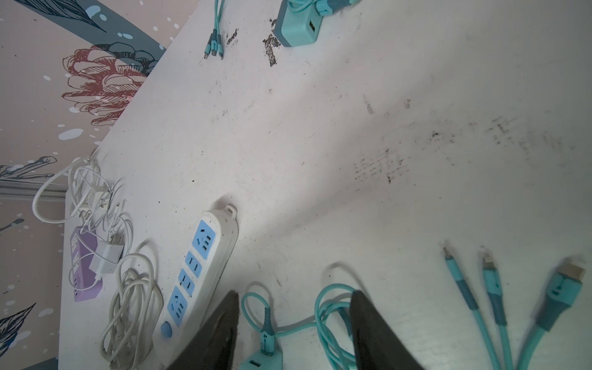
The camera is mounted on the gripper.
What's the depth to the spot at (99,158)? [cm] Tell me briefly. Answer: The spot at (99,158) sits 55.7 cm from the camera.
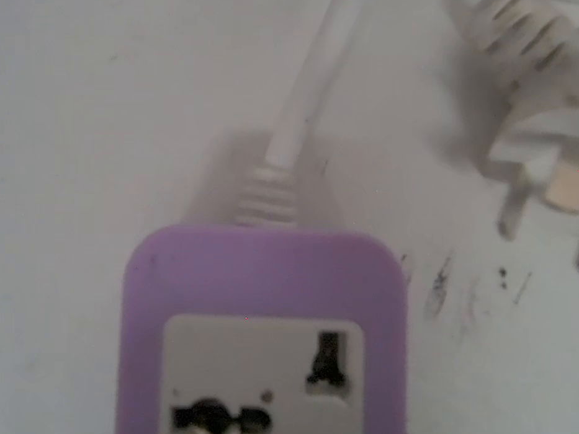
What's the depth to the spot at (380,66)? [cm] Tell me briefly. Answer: The spot at (380,66) sits 10.6 cm from the camera.
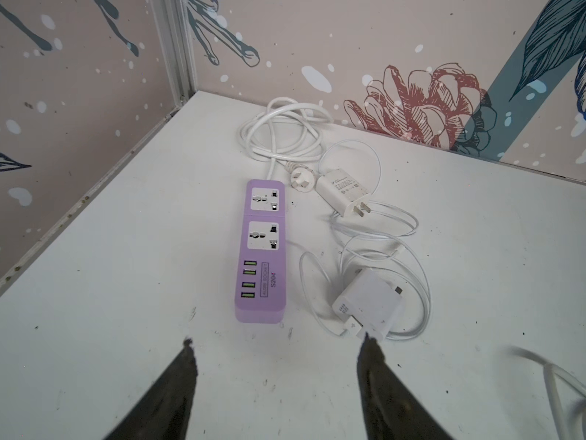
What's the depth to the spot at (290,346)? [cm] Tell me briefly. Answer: The spot at (290,346) sits 24.0 cm from the camera.
